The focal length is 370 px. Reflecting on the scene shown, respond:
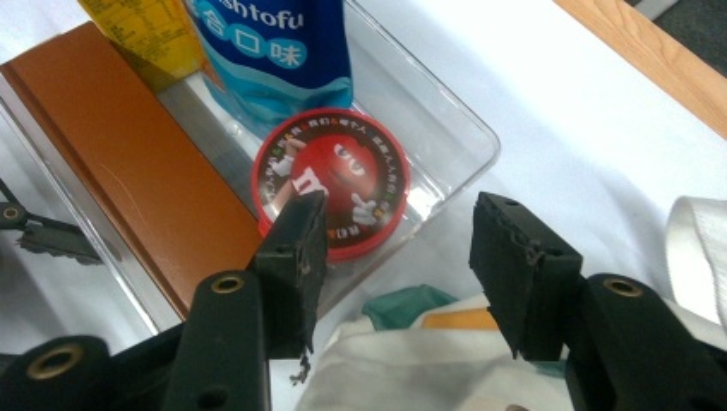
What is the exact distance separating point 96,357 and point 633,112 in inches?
13.03

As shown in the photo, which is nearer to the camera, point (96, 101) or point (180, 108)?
point (96, 101)

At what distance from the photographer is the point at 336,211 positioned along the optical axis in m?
0.146

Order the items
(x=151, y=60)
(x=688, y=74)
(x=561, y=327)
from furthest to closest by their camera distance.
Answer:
(x=688, y=74) > (x=151, y=60) > (x=561, y=327)

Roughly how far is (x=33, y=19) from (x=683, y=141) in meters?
0.461

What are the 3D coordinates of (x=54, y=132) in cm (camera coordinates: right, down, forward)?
(-14.0, -3.3, 16.8)

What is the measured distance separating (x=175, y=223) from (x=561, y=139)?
0.244 metres

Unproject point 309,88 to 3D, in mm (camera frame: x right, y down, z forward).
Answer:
(-22, -49, 157)

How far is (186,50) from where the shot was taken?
0.227 m

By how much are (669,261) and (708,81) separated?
0.199 m

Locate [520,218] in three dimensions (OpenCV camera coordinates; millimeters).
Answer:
(35, 3, 84)

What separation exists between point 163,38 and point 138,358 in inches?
8.15

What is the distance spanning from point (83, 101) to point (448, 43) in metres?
0.231

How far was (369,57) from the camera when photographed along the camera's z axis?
26.6 cm

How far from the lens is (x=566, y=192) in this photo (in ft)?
0.801

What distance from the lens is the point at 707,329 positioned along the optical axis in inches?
6.24

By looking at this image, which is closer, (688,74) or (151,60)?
(151,60)

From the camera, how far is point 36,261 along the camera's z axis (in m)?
0.209

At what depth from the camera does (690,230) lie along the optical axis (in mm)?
201

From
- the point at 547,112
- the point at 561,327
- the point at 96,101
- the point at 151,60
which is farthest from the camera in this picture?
the point at 547,112

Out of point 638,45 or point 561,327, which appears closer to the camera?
point 561,327

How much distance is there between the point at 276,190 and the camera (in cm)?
13.9

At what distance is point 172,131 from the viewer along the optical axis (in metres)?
0.171
